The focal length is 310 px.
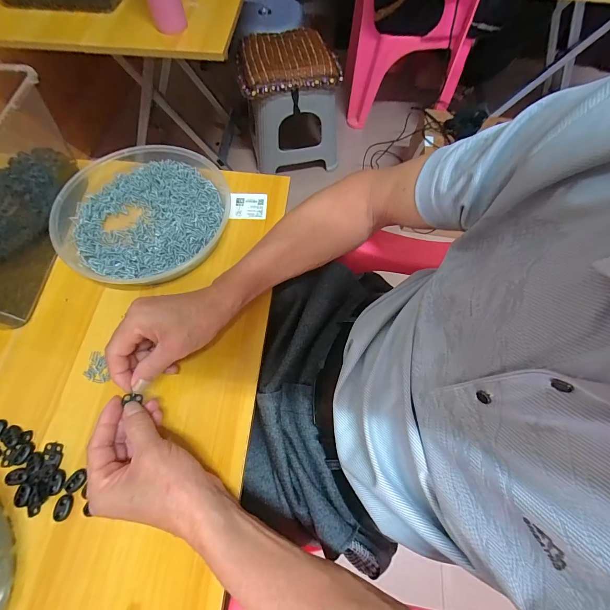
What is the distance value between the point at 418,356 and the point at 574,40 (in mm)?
1384

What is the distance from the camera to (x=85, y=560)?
283 millimetres

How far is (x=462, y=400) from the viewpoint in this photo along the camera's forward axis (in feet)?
0.771

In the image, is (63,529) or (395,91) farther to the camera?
(395,91)

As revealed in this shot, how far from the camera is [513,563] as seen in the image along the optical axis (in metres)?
0.192

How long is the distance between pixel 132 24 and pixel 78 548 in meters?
0.940

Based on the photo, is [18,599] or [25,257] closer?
[18,599]

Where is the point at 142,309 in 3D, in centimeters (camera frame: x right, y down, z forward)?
(-15.0, 0.4, 28.3)

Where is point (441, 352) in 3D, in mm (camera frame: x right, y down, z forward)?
(119, 41, 268)

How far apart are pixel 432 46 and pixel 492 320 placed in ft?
4.198

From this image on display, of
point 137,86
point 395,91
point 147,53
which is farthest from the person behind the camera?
point 395,91

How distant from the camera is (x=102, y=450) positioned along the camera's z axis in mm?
266

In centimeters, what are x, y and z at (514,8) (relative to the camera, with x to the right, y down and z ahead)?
(67.0, -95.1, 97.8)

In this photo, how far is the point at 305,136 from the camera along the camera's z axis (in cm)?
104.9

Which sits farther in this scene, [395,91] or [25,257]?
[395,91]

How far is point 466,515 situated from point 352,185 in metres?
0.335

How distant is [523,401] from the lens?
0.624 ft

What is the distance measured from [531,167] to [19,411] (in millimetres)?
538

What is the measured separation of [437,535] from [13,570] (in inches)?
15.00

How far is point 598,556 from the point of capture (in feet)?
0.497

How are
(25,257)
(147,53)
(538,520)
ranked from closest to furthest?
1. (538,520)
2. (25,257)
3. (147,53)

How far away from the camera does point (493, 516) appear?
20.5 cm

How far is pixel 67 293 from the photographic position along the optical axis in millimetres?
390
